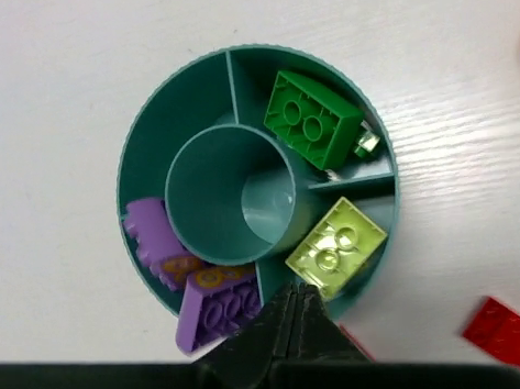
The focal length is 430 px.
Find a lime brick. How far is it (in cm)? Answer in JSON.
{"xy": [336, 246], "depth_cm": 23.1}
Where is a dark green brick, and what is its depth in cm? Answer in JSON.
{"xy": [313, 115], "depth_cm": 22.2}
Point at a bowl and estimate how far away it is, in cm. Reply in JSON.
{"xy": [126, 175], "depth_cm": 23.1}
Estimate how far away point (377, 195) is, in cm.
26.3
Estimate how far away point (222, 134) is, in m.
0.198
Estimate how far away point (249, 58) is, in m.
0.220
